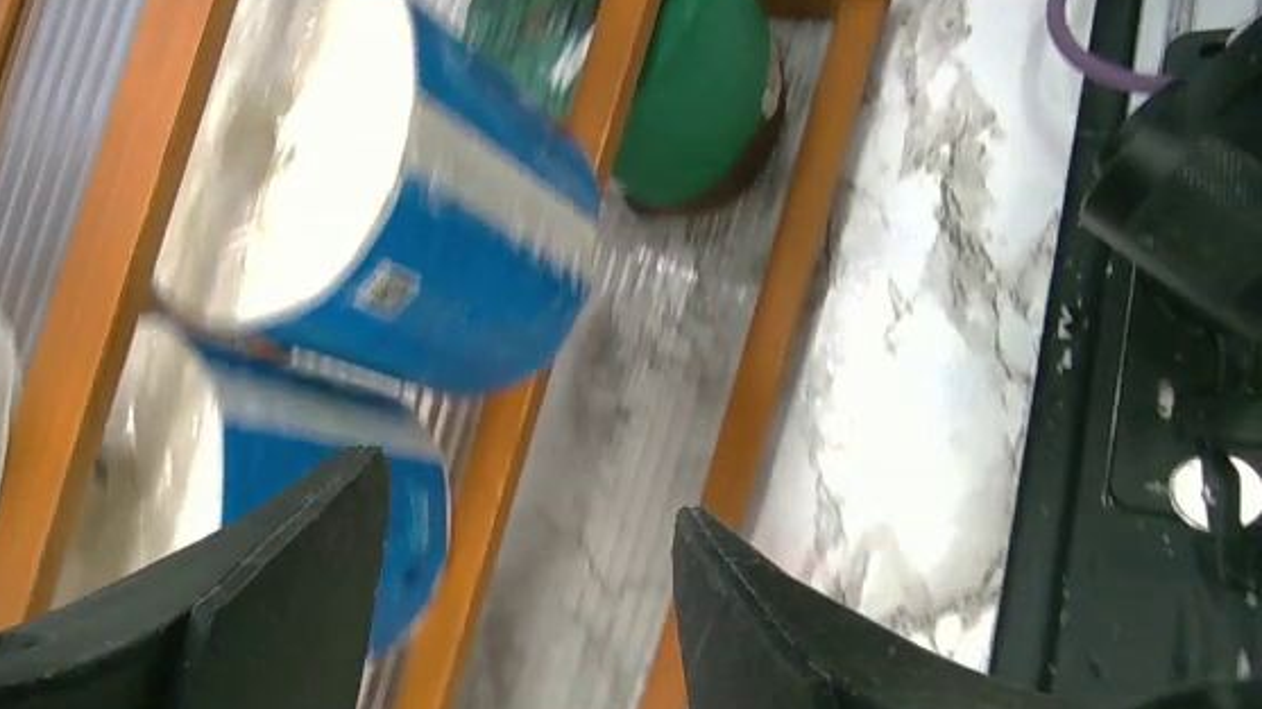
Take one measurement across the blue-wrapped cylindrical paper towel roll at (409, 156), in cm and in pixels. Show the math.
True size ~ 9.3 cm
Edges: (346, 359), (448, 35)
Size in the image = sqrt((448 - 346)**2 + (359 - 35)**2) = 340 px
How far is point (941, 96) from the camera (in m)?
0.41
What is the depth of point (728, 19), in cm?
35.4
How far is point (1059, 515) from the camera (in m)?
0.36
